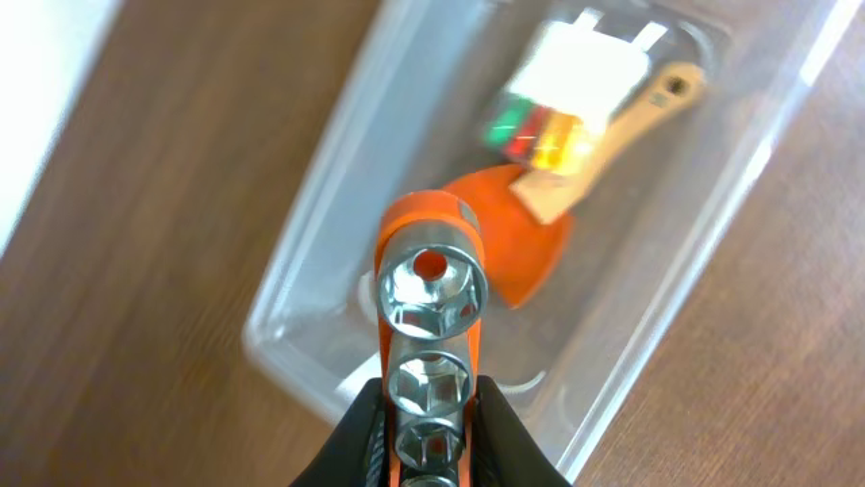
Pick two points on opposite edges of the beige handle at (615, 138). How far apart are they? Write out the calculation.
Physical size: about 13.8 cm
Endpoints: (527, 206), (703, 72)
Size in pixels = sqrt((703 - 527)^2 + (206 - 72)^2) = 221 px
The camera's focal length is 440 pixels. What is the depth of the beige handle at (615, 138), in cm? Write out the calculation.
Depth = focal length * physical size / size in pixels = 440 * 13.8 / 221 = 27.5 cm
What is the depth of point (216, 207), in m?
0.370
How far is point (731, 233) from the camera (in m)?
0.281
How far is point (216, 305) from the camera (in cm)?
37.0
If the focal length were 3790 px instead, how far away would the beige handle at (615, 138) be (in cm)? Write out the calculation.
Depth = focal length * physical size / size in pixels = 3790 * 13.8 / 221 = 236.7 cm
